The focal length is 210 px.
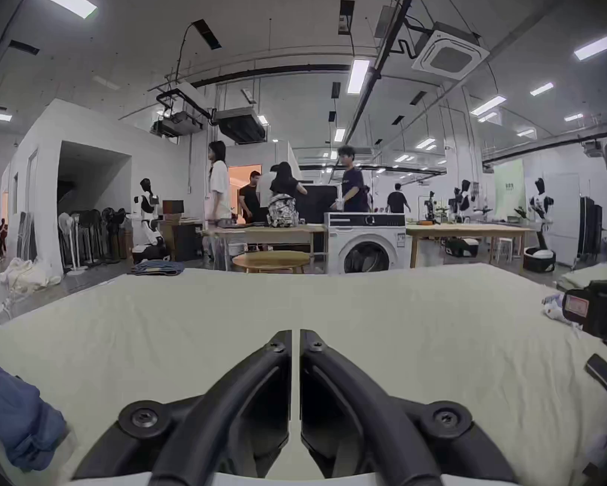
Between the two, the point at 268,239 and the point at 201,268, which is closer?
the point at 268,239

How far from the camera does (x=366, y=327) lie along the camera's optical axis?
0.519 m

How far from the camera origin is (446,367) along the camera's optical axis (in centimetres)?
32.1

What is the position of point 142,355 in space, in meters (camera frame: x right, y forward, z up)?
(-0.338, 0.324, -0.245)

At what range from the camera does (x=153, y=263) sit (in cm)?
91.0

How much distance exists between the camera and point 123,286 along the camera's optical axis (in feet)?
2.124

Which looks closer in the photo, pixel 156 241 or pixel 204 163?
pixel 156 241

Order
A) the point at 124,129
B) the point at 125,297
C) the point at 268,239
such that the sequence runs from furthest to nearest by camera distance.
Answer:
the point at 124,129 > the point at 268,239 > the point at 125,297

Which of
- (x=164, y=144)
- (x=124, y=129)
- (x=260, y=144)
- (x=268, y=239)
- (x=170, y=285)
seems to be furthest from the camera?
(x=260, y=144)

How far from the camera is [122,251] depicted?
350.0 centimetres

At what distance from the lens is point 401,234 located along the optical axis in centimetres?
148.2

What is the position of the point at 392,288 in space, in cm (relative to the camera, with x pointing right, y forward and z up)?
(35.7, 79.5, -18.1)

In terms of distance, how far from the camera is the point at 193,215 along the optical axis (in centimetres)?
572.7

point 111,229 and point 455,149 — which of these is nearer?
point 111,229

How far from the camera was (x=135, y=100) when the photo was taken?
414.2cm

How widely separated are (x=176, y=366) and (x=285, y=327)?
28.4 cm

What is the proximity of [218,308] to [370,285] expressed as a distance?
1.936ft

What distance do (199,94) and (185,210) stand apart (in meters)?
3.475

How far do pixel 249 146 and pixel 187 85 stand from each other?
3341 mm

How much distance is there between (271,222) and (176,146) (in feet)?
18.711

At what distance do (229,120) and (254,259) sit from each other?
456.4 centimetres

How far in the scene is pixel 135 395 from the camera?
22.0 centimetres

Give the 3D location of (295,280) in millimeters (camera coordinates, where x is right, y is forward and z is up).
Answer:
(-33, 923, -164)
